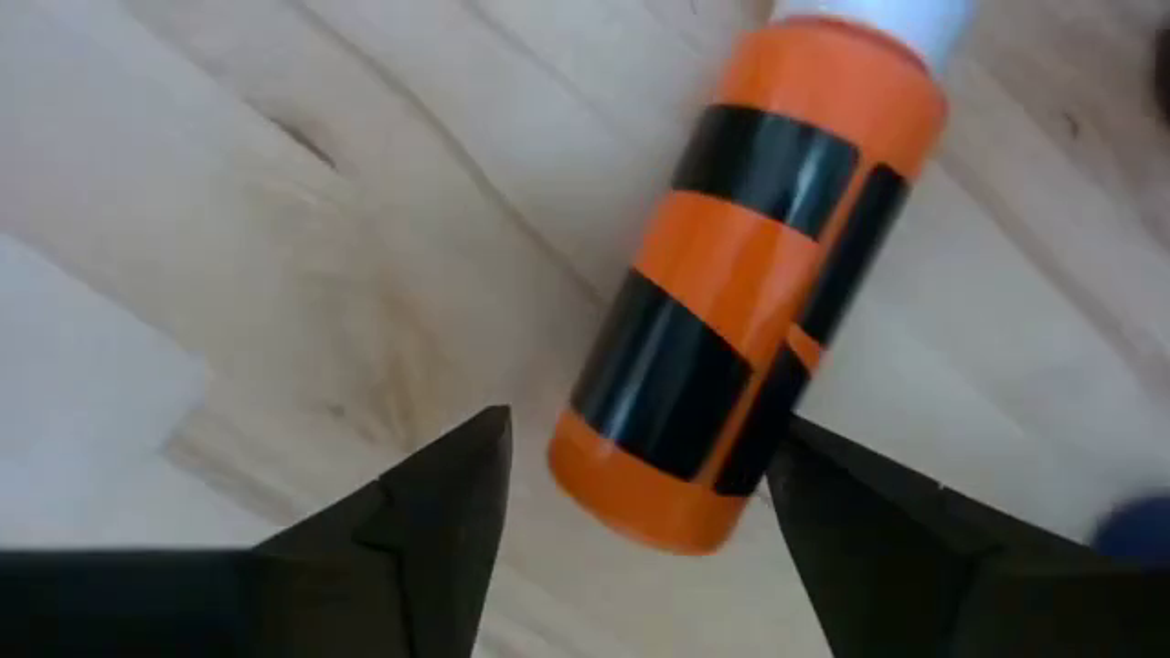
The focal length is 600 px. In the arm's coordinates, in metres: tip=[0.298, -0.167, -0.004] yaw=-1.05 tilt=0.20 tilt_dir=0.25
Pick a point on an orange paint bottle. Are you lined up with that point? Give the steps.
Orange paint bottle: at (730, 291)
Going straight down, the gripper lands at: (645, 434)
Offset right in the image: about 0.006 m
Offset up in the image: about 0.029 m
Image right, in the arm's axes = (cos(yaw), sin(yaw)) = (cos(-1.05), sin(-1.05)) = (0.498, -0.867)
Image up, in the arm's axes = (-sin(yaw), cos(yaw)) = (0.867, 0.498)
Move = offset right * image right + offset up * image up = 0.006 * (0.498, -0.867) + 0.029 * (0.867, 0.498) = (0.028, 0.009) m
Target = tip + move = (0.298, -0.167) + (0.028, 0.009) = (0.326, -0.158) m
Length of the move = sqrt(0.028^2 + 0.009^2) = 0.029 m
Lined up (within 0.02 m)? 0.029 >= 0.02, so no
